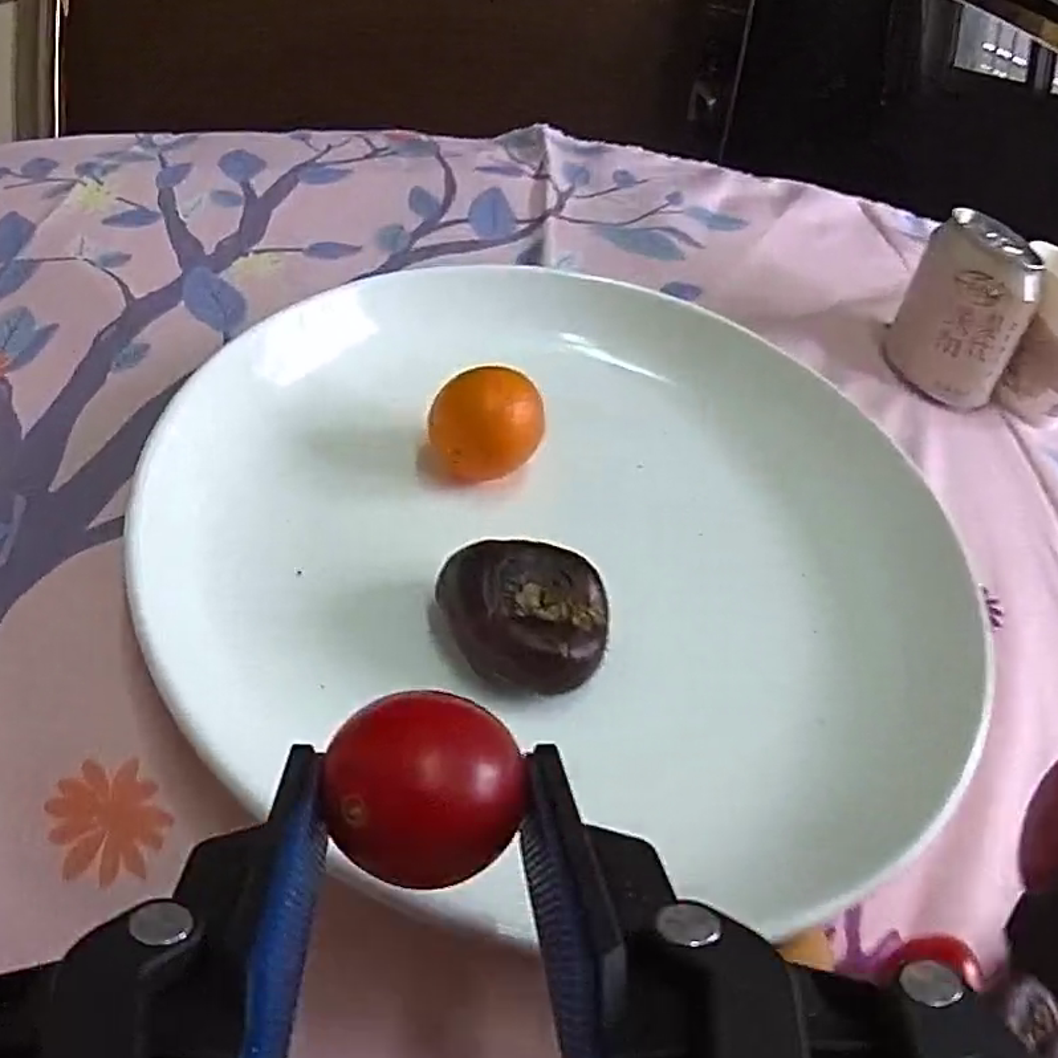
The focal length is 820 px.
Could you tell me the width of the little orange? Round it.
4 centimetres
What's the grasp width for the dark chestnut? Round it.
4 centimetres
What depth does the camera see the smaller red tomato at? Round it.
10 centimetres
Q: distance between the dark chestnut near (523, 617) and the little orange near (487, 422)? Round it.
7 centimetres
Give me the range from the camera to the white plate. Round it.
21 centimetres
